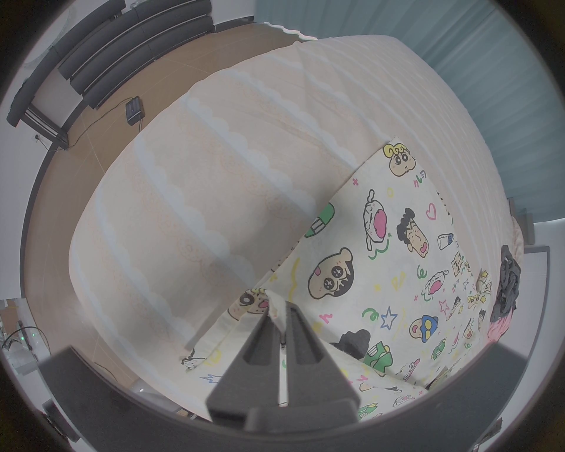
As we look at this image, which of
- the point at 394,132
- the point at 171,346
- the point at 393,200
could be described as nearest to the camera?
the point at 171,346

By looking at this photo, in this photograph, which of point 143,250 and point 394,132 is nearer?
point 143,250

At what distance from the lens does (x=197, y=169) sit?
0.405 ft

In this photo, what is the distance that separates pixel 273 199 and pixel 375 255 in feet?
0.365

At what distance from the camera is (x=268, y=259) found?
0.123 m

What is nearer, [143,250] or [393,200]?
[143,250]

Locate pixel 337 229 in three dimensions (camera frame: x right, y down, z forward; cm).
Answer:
(4.9, 0.3, 13.0)

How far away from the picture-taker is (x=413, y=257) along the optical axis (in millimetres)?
139

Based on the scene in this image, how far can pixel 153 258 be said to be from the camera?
10.7 cm

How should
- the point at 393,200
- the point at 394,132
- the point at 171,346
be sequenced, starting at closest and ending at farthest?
the point at 171,346 → the point at 393,200 → the point at 394,132

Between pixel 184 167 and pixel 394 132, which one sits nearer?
pixel 184 167

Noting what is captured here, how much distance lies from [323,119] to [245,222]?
0.145 m

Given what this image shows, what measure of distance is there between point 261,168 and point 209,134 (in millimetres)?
65

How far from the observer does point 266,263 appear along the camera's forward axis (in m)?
0.122

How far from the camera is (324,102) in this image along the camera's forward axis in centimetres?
15.4

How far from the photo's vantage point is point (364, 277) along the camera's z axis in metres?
0.128

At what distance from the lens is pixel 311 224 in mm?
131

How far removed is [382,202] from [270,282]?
13.6 centimetres

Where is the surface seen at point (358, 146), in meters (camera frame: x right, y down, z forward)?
(0.087, -0.091, 0.151)

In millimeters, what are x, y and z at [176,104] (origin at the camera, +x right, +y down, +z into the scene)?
(-126, -146, 129)

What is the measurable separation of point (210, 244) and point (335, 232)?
0.347 feet

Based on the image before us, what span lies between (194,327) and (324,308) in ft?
0.368

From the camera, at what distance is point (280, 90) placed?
149mm
